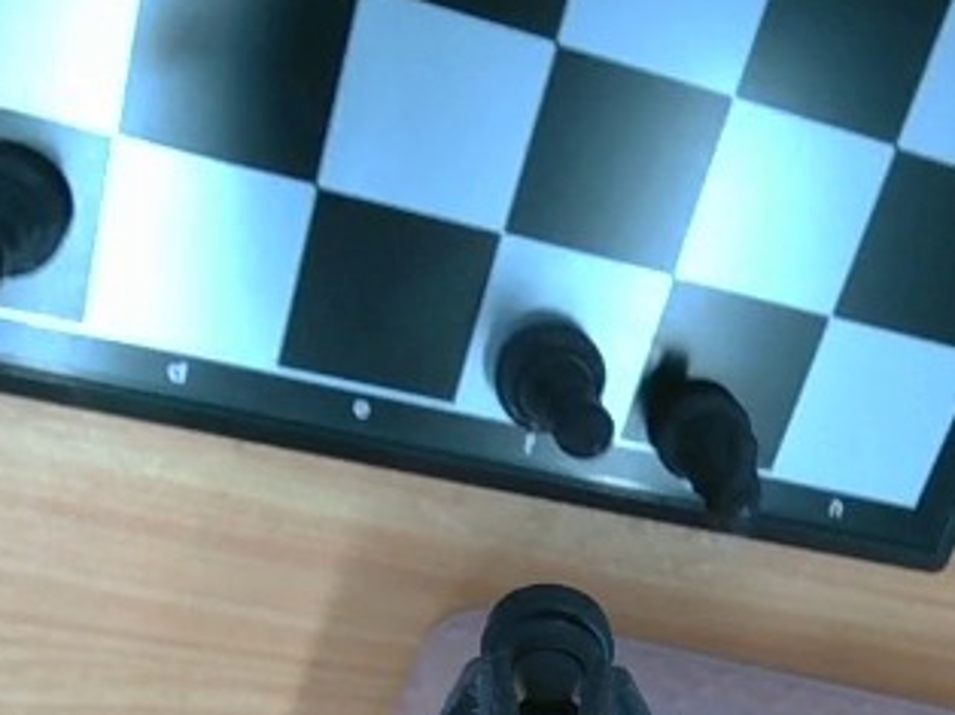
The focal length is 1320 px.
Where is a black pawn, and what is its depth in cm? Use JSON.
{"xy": [552, 372], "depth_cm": 22.2}
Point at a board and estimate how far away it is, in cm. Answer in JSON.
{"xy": [667, 68], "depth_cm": 21.5}
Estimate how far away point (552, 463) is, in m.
0.243
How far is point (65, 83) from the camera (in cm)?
19.8
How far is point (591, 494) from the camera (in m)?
0.247
